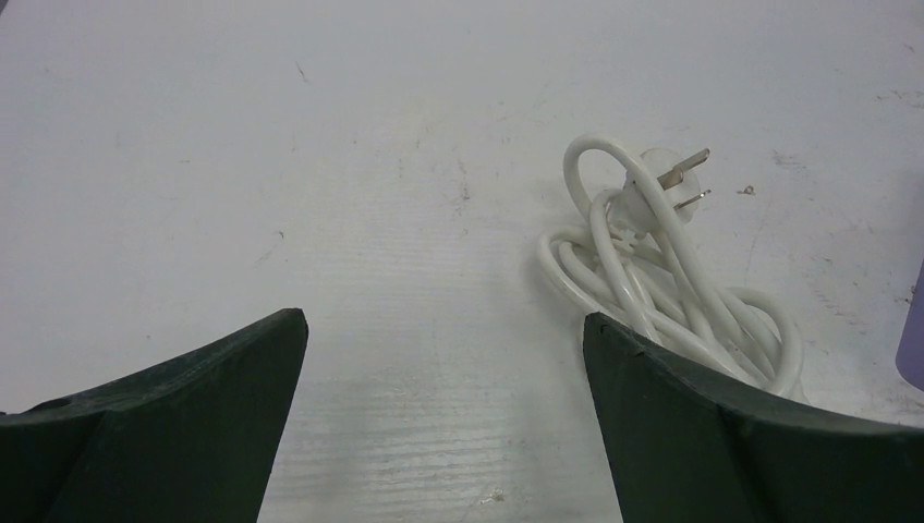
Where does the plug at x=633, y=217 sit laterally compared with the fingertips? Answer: 7.9cm right.
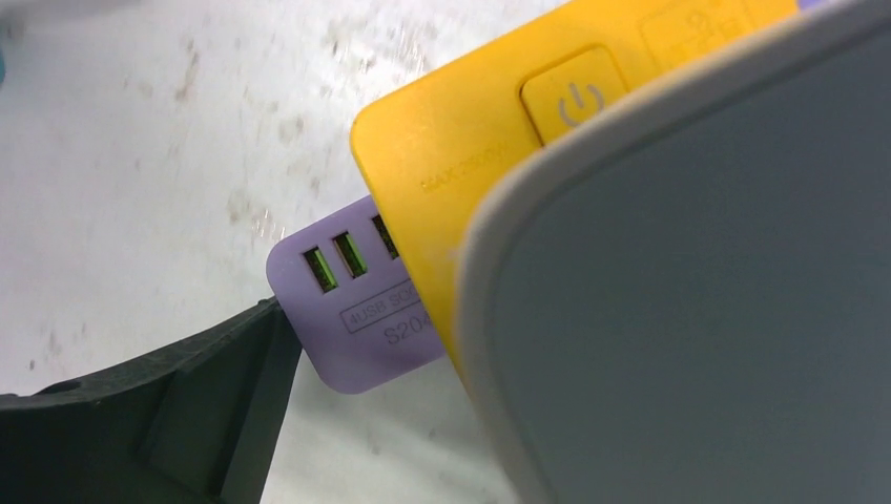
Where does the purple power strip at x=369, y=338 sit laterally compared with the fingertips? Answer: 1.7cm left.
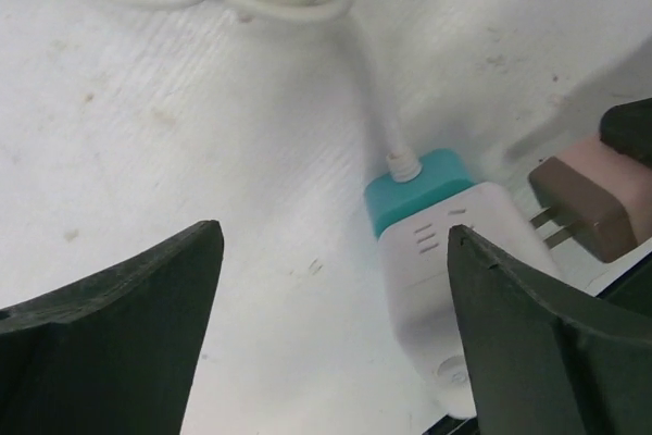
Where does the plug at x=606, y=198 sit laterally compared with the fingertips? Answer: 9.1cm right.
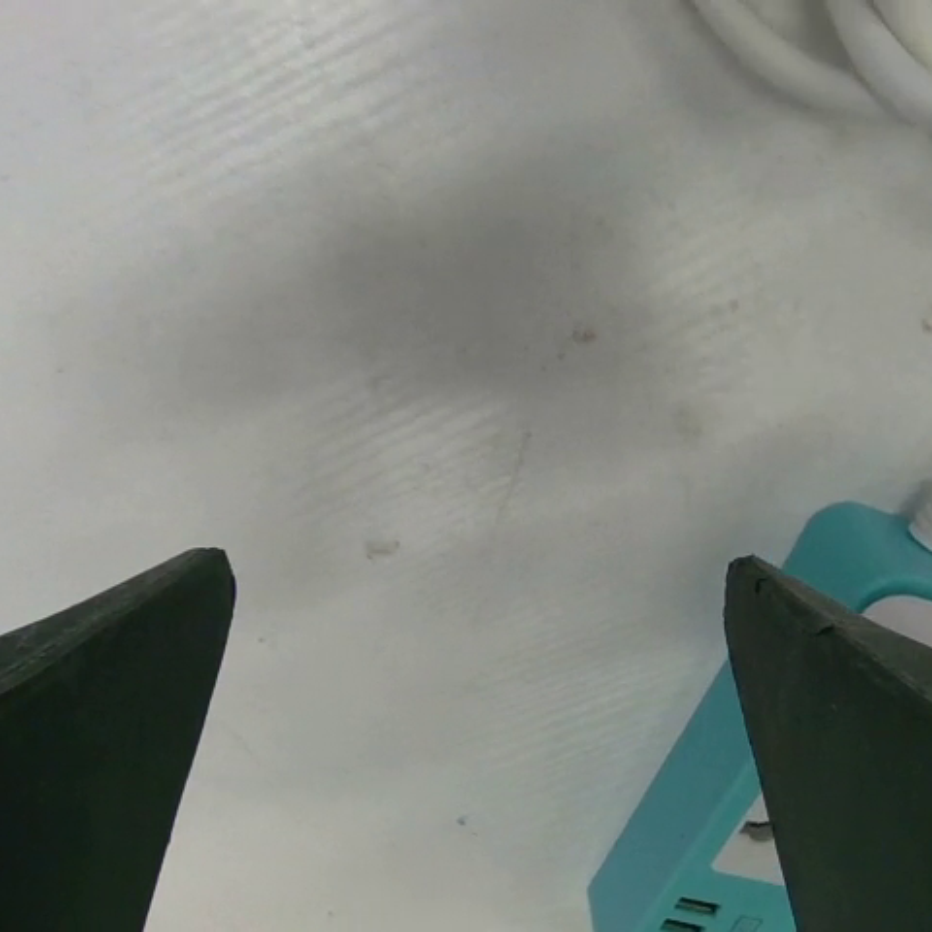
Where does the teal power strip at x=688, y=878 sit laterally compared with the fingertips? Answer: 5.4cm right.
